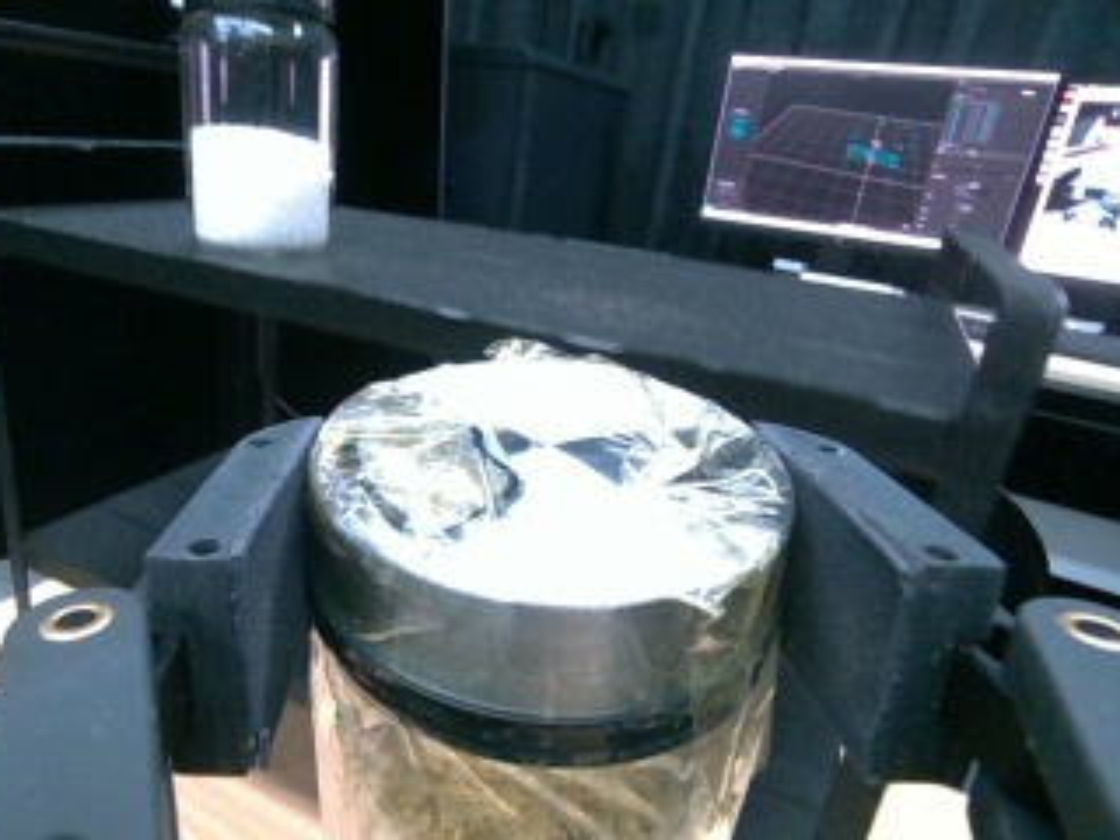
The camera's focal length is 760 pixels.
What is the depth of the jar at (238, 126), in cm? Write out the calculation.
True span ≈ 5.6 cm
Opposite edges: (187, 126), (334, 126)
Span in pixels = 334 - 187 = 147 px
Distance from the camera = focal length × true span / span in pixels = 760 × 5.6 / 147 = 29.0 cm
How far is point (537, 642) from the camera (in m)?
0.07
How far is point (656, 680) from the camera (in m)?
0.07
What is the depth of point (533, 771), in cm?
7.2
